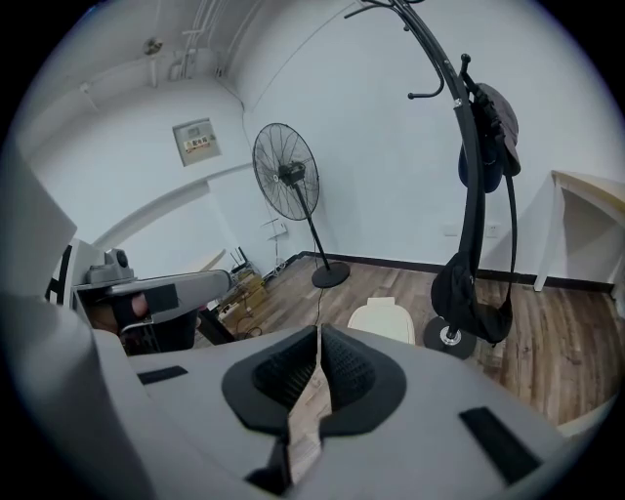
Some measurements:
What is the distance between the camera and the spot at pixel (244, 122)? Report lengths in cm. No need to be exact. -> 165
How far is the spot at pixel (294, 202) away from the spot at pixel (375, 197)? Report lengths in cm. No need to be exact. -> 72
Find the real distance, not the image one, between the spot at pixel (244, 122) and the spot at pixel (312, 240). Report lengths in cm. No need to be exact. -> 202
I want the one farther from the camera, the spot at pixel (294, 202) or the spot at pixel (410, 207). -> spot at pixel (294, 202)
Let me know the depth of the spot at pixel (312, 240). Report lengths in cm. No need to be exact. -> 215
camera to the spot at pixel (414, 273) distance pls
Report lengths in cm. No need to be exact. -> 118
Based on this photo, what's the distance between the spot at pixel (410, 207) and the spot at pixel (363, 192)? Report lengths in cm. No need to be exact. -> 41
